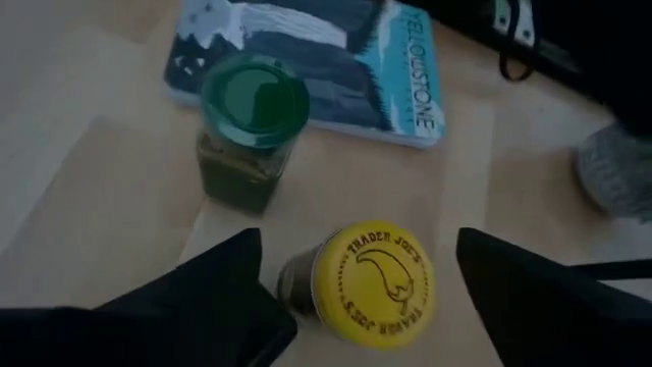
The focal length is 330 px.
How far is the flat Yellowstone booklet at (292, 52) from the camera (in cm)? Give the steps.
Actual size ≈ 21.8 cm
Opposite edges: (175, 31), (439, 80)
Size in the image = sqrt((439 - 175)^2 + (80 - 31)^2) = 269 px
Distance = focal length * actual size / size in the image = 330 * 21.8 / 269 = 26.7 cm
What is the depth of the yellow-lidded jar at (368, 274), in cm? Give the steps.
Actual size ≈ 4.6 cm
Opposite edges: (336, 331), (396, 226)
Size in the image = sqrt((396 - 336)^2 + (331 - 226)^2) = 121 px
Distance = focal length * actual size / size in the image = 330 * 4.6 / 121 = 12.5 cm
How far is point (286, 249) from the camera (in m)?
0.23
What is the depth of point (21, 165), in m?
0.20
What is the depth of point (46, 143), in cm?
20.5
